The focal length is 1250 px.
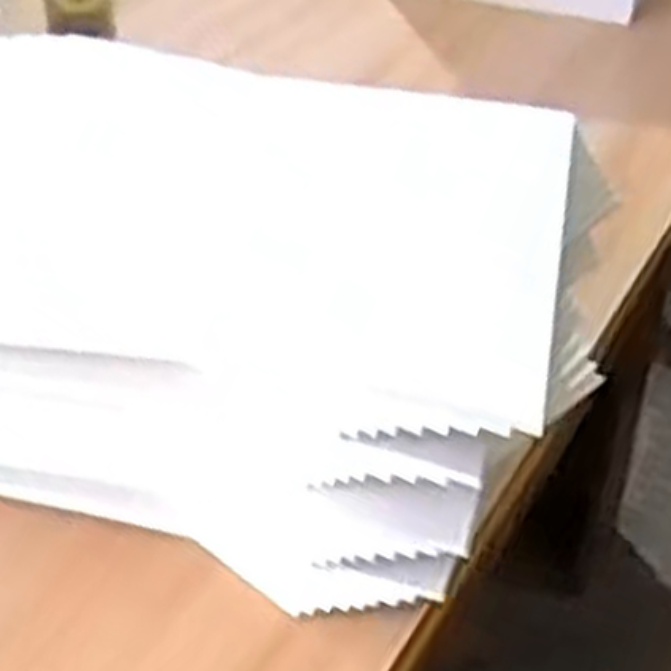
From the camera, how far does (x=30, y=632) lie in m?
0.65

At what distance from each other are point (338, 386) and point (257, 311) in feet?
0.24

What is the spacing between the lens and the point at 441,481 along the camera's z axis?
1.954 ft

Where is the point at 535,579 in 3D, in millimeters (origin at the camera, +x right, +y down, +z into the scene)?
(292, 357, 1866)

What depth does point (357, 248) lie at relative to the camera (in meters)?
0.74

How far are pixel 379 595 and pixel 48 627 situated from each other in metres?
0.17

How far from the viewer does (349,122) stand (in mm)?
807

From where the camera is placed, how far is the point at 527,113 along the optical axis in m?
0.78

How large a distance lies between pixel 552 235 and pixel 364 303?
115 millimetres

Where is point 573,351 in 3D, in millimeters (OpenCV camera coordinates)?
(163, 10, 868)

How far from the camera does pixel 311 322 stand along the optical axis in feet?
2.40

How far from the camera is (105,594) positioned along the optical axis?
2.193 feet

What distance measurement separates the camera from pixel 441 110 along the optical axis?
79.4 cm

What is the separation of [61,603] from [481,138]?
37.0 cm

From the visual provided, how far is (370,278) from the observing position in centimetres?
73.0

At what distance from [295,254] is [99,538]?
0.678 ft

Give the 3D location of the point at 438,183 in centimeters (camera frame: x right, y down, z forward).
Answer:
(6.2, -9.2, 75.0)

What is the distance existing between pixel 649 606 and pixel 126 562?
1343mm
